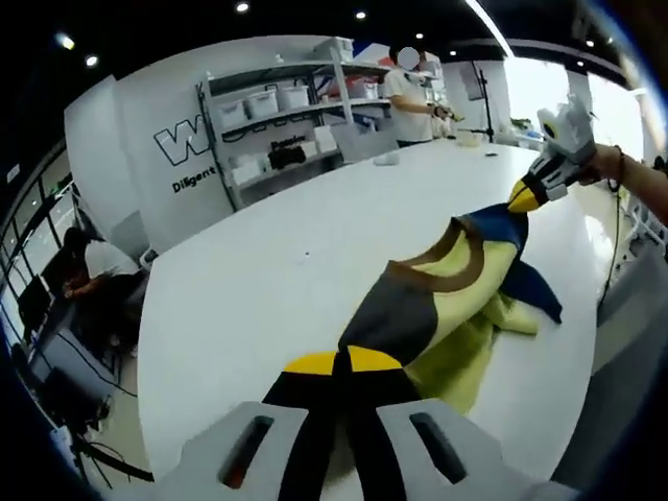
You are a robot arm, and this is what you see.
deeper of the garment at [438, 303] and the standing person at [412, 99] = The standing person
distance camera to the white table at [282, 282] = 42.5 centimeters
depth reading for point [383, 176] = 89.1 centimeters
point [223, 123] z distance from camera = 154.7 centimeters
